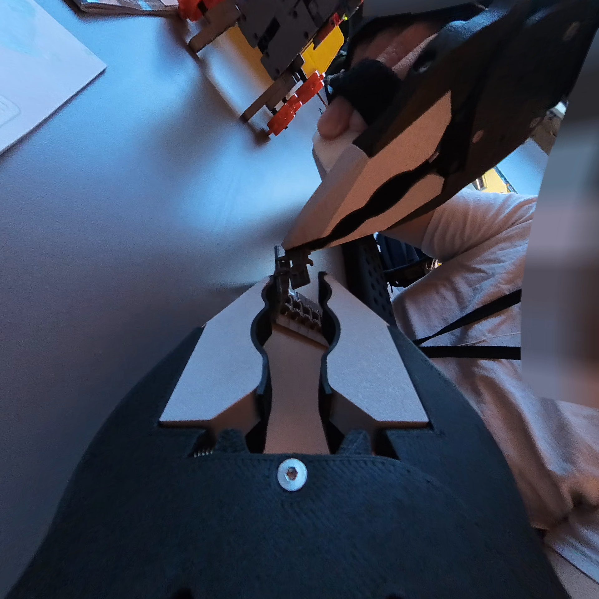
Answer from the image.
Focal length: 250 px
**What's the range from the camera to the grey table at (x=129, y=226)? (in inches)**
4.7 in

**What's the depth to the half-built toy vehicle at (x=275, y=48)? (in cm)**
24.0 cm

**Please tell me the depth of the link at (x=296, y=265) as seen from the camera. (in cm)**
14.7 cm

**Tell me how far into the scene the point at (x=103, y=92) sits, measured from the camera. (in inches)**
5.3 in

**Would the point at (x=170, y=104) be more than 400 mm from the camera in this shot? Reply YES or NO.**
NO

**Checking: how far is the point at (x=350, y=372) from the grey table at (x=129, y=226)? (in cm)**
12.1 cm

